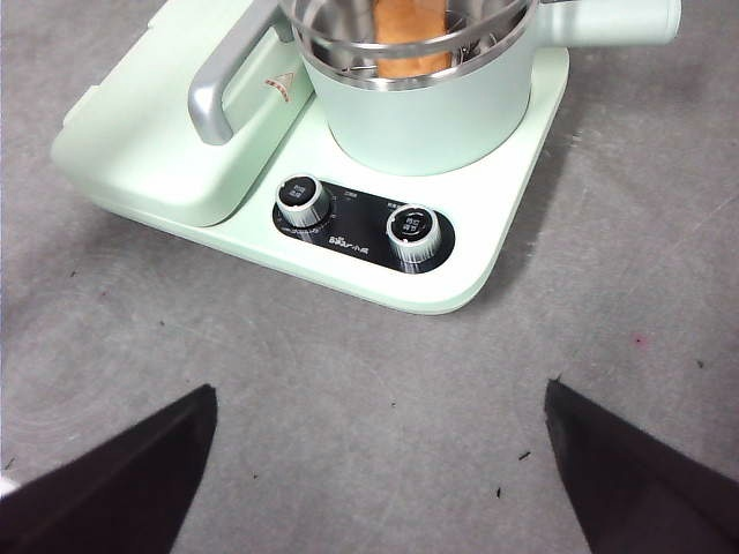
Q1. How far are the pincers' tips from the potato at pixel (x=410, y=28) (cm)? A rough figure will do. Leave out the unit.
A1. 27

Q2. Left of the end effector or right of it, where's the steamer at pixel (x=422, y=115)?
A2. right

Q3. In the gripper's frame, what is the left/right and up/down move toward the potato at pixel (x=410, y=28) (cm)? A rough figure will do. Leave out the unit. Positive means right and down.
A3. [2, -10]

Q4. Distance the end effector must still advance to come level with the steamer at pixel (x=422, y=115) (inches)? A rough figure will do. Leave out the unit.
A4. 9

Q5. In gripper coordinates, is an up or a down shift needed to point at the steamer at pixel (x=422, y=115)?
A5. up

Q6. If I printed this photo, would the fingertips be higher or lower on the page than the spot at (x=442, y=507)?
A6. higher

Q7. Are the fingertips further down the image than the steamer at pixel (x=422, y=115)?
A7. yes

